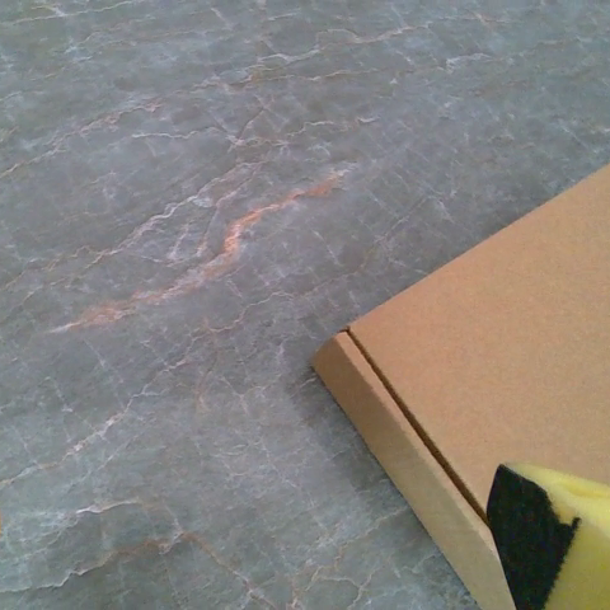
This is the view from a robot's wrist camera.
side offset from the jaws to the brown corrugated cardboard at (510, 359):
0.11 m right
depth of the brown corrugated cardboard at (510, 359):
0.21 m
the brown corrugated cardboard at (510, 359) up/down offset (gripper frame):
0.04 m down
